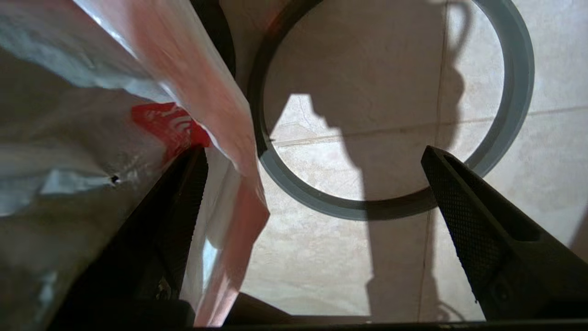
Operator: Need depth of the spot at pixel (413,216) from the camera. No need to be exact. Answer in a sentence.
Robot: From the lens, the spot at pixel (413,216) is about 368 millimeters away.
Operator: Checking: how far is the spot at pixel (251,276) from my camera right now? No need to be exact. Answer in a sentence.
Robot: The spot at pixel (251,276) appears at a camera distance of 465 millimeters.
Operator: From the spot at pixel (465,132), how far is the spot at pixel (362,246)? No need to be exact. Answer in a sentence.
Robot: The spot at pixel (465,132) and the spot at pixel (362,246) are 198 millimeters apart.
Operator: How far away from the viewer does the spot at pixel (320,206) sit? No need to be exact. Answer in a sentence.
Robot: From the lens, the spot at pixel (320,206) is about 352 millimeters away.
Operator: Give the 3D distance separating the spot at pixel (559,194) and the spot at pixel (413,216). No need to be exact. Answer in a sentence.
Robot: Between the spot at pixel (559,194) and the spot at pixel (413,216), the distance is 159 millimeters.
